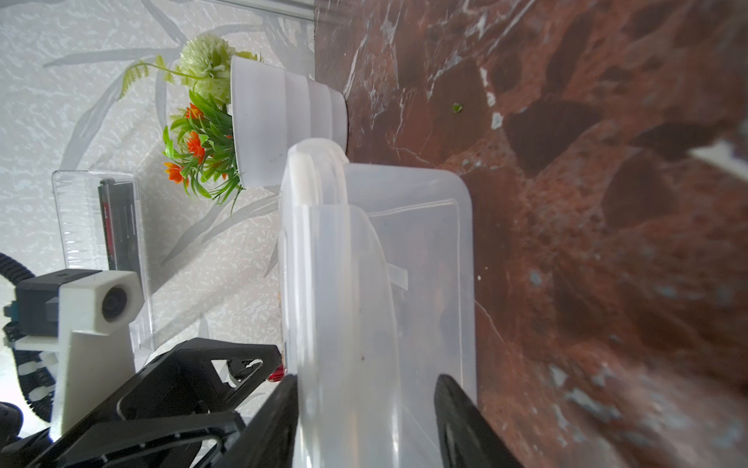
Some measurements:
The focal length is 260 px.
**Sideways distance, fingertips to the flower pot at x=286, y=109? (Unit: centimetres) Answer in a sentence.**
The side-to-side move that centers the gripper on the flower pot at x=286, y=109 is 8.0 cm left.

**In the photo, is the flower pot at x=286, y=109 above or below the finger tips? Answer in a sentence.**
The flower pot at x=286, y=109 appears above the finger tips in the photo.

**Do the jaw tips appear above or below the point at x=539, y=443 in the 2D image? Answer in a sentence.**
The jaw tips appear above the point at x=539, y=443 in the 2D image.

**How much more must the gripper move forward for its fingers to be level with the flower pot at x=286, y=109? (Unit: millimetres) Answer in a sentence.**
In the pointing direction, the distance still to close between the jaws and the flower pot at x=286, y=109 is 222 mm.

